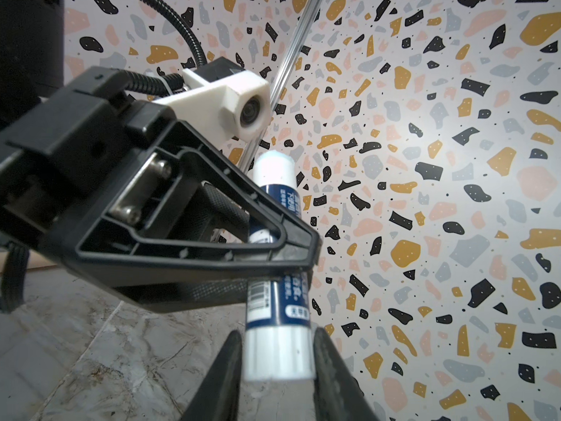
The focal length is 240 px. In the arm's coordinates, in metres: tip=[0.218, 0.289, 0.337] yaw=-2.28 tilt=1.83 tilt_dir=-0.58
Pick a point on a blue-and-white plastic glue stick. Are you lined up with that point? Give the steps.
Blue-and-white plastic glue stick: pixel (276, 307)
Where the gripper would land if lowered straight down: (274, 341)
Offset right in the picture ≈ -0.007 m
Offset up in the picture ≈ -0.006 m, after correcting for the viewing angle (in raw pixels, the point is above the landing spot)
Picture right, in the arm's axes = (cos(yaw), sin(yaw)) = (cos(-2.28), sin(-2.28)) = (-0.651, -0.759)
Picture up, in the arm's axes = (-sin(yaw), cos(yaw)) = (0.759, -0.651)
Move = offset right × picture right + offset up × picture up = -0.007 × (-0.651, -0.759) + (-0.006) × (0.759, -0.651) = (0.000, 0.009) m
New position = tip + move = (0.218, 0.289) + (0.000, 0.009) = (0.218, 0.298) m
Length of the move = √(0.000² + 0.009²) = 0.009 m
Lined up (within 0.02 m)? 0.009 < 0.02, so yes
